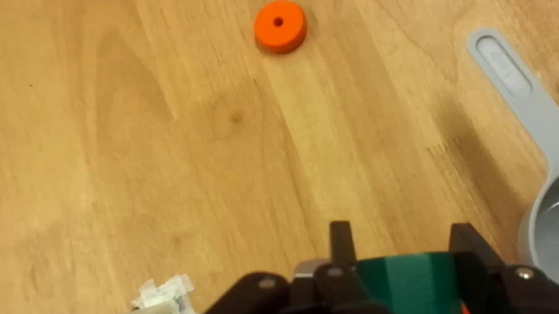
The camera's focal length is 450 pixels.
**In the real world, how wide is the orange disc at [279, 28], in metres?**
0.037

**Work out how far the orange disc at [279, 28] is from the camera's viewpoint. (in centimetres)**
31.4

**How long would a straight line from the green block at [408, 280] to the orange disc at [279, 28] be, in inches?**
8.9

